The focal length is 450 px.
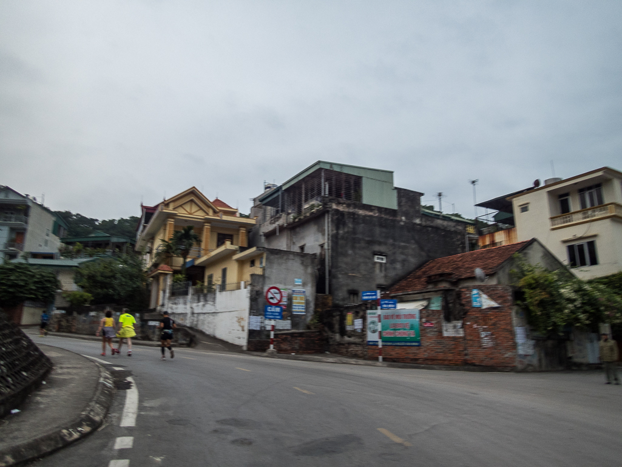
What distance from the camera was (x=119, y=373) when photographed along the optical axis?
10.5m

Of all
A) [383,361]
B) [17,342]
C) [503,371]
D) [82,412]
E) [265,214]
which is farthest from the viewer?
[265,214]

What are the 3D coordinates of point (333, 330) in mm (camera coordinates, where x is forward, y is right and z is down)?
(24141, 1200, 5187)

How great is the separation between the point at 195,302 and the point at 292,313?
7.96m

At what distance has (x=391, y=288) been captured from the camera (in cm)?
2861

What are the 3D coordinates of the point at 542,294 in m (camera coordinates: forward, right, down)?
(17.11, 8.75, 2.30)

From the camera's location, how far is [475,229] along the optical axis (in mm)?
36031

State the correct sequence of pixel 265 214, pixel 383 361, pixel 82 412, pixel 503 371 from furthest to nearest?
pixel 265 214, pixel 383 361, pixel 503 371, pixel 82 412

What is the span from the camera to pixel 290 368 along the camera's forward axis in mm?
14266

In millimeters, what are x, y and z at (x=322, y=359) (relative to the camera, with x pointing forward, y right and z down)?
(20531, 524, 5735)

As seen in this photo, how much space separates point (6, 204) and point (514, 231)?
153 feet

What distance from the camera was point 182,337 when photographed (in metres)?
26.3

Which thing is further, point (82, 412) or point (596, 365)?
point (596, 365)

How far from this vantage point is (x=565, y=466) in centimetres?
482

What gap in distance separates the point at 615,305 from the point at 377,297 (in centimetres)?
954

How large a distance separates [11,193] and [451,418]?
5037 centimetres

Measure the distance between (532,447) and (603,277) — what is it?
24.3m

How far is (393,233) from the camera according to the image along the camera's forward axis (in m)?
30.3

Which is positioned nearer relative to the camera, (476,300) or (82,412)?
(82,412)

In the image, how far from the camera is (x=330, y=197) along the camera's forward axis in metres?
28.2

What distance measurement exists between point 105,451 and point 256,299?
19.9 m

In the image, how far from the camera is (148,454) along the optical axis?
15.8ft

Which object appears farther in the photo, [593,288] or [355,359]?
[355,359]
